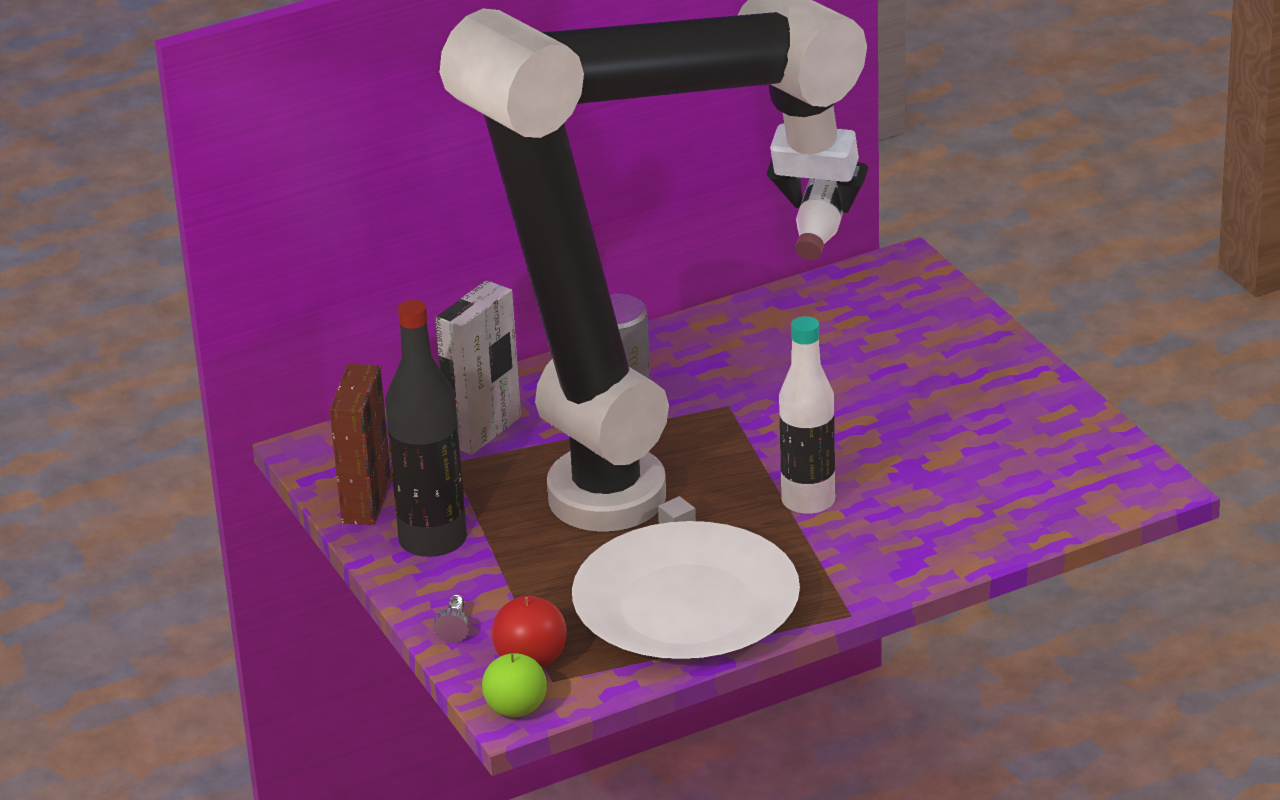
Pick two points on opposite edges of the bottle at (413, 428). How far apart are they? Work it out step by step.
True size ~ 7.4 cm
Opposite edges: (388, 431), (457, 425)
Size in the image = sqrt((457 - 388)**2 + (431 - 425)**2) = 69 px
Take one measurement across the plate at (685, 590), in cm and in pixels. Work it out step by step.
True size ~ 24.2 cm
Opposite edges: (572, 590), (798, 590)
Size in the image = 798 - 572 = 226 px
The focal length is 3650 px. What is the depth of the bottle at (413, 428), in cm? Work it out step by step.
Depth = focal length * true size / size in the image = 3650 * 7.4 / 69 = 391.4 cm
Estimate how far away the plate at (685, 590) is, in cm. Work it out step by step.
Depth = focal length * true size / size in the image = 3650 * 24.2 / 226 = 390.8 cm
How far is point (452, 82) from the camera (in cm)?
371.0
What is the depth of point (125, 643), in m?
5.159
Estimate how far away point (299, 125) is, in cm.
416.7
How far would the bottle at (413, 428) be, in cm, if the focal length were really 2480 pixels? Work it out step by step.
Depth = focal length * true size / size in the image = 2480 * 7.4 / 69 = 266.0 cm
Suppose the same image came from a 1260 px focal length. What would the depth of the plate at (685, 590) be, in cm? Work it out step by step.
Depth = focal length * true size / size in the image = 1260 * 24.2 / 226 = 134.9 cm
